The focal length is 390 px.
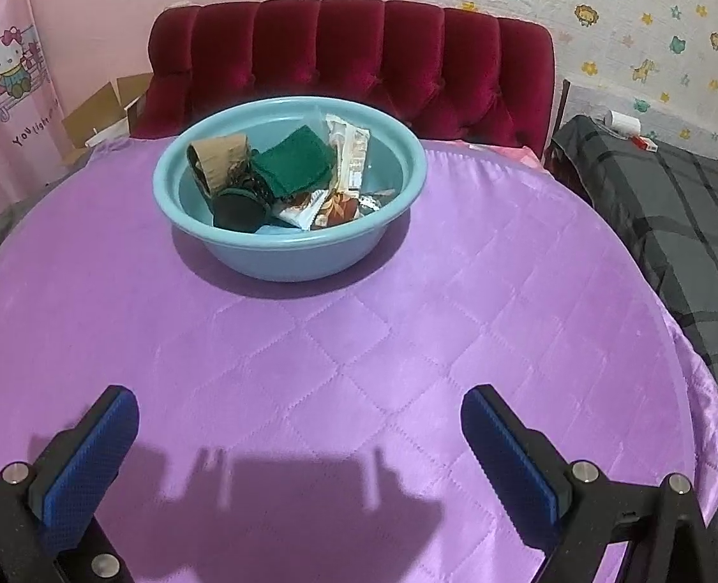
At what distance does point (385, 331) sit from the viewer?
0.345 metres

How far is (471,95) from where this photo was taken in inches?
39.03

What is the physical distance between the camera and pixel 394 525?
24.1 centimetres

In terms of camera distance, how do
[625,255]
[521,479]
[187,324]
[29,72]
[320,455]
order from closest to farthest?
[521,479]
[320,455]
[187,324]
[625,255]
[29,72]

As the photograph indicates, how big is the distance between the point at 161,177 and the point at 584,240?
18.80 inches

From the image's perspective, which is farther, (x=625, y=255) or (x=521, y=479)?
(x=625, y=255)

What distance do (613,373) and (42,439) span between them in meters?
0.525

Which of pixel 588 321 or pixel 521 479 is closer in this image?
pixel 521 479

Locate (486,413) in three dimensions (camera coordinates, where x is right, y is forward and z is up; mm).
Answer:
(37, 103, -34)

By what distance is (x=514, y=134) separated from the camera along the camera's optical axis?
105.7cm

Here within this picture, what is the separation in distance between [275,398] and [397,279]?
163 millimetres

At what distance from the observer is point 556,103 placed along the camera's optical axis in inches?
45.08

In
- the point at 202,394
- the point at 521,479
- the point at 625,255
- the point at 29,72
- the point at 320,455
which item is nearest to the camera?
the point at 521,479

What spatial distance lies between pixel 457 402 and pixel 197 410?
20.9 centimetres

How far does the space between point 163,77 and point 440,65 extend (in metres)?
0.825

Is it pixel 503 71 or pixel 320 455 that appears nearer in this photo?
pixel 320 455

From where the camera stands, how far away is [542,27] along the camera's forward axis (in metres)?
0.911

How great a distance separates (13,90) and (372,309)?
1441 millimetres

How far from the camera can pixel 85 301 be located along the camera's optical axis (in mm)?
339

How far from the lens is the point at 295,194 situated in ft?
1.270

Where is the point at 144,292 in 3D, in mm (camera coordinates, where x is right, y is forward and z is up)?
(-215, 355, -3)

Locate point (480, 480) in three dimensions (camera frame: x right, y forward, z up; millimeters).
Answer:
(95, 260, -140)

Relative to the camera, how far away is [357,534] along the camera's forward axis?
23.7 cm
